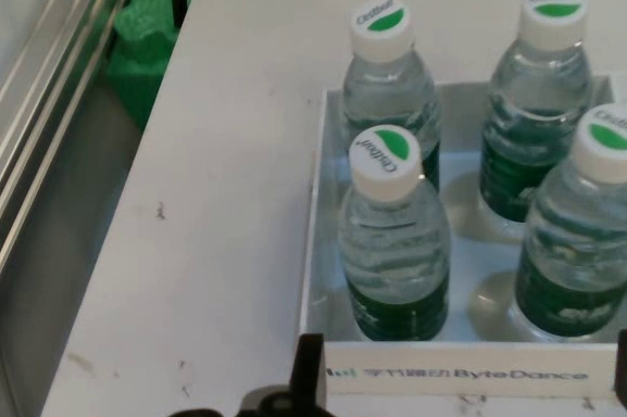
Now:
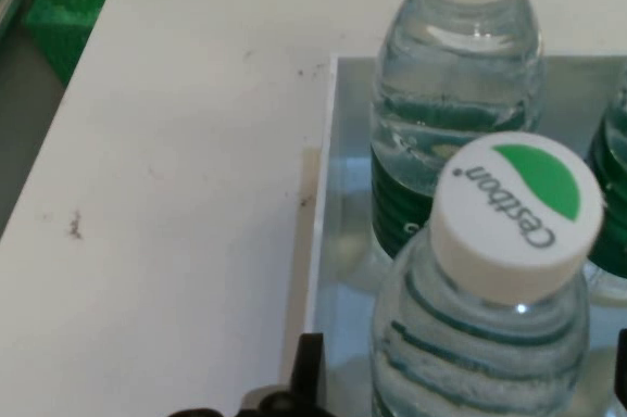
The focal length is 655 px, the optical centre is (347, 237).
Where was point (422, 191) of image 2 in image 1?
hidden
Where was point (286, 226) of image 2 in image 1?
[300, 205]
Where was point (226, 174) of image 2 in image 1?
[259, 173]
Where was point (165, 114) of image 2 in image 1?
[216, 135]
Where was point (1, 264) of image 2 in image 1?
[112, 239]
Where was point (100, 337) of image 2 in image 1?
[180, 281]
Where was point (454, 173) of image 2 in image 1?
[356, 143]
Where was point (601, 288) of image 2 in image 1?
[507, 232]
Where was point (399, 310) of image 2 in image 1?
[345, 218]
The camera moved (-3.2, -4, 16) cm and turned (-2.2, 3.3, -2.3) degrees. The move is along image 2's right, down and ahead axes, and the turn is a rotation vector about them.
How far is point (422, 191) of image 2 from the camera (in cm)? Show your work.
Same point in image 1: hidden, so can't triangulate
Depth by eye ≈ 23.8 cm
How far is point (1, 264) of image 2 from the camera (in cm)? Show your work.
Same point in image 1: (112, 239)
Lens distortion: small
Without the rotation = (112, 239) rotated by (2.2, -3.3, 2.3) degrees = (69, 203)
Parallax in x = 69 - 1 = 68 px
Pixels from centre = 69 - 347 = -278 px
Depth = (focal length * move right - pixels from centre * move ahead) / parallax = (655 * (-3.2) - (-278) * 16) / 68 = (-2096 - (-4448)) / 68 = 2352 / 68 = 34.6 cm
